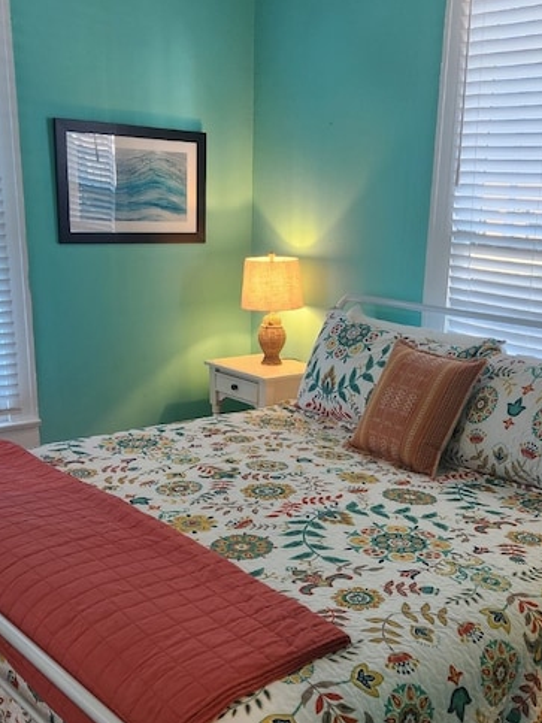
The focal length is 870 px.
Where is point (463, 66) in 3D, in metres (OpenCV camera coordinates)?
(0.69, -1.04, 3.20)

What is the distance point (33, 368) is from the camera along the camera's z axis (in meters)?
3.68

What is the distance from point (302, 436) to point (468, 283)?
2.92 feet

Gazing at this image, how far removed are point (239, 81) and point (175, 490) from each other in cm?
241

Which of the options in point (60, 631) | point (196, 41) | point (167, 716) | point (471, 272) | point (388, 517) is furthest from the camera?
point (196, 41)

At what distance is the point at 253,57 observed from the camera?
417cm

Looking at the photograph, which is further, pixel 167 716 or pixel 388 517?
pixel 388 517

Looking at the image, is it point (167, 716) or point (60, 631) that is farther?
point (60, 631)

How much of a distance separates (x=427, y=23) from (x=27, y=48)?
59.4 inches

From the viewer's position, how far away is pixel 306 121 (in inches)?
155

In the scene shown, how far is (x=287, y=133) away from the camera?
4.03 meters

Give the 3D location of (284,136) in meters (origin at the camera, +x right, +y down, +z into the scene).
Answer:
(0.07, -1.00, 4.05)

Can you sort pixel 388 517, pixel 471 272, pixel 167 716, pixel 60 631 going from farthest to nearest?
pixel 471 272
pixel 388 517
pixel 60 631
pixel 167 716

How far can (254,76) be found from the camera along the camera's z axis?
4.19 m

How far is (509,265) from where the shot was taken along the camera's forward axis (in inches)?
121

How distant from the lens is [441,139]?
3306 millimetres

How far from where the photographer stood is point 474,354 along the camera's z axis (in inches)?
110

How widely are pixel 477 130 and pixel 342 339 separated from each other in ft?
2.91

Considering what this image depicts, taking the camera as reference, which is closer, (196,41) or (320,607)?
(320,607)

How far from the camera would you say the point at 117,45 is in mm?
3751

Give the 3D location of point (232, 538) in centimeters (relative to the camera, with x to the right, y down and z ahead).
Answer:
(-9, 42, 203)

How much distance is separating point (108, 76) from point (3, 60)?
0.43m

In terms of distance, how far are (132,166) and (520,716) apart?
2.85 meters
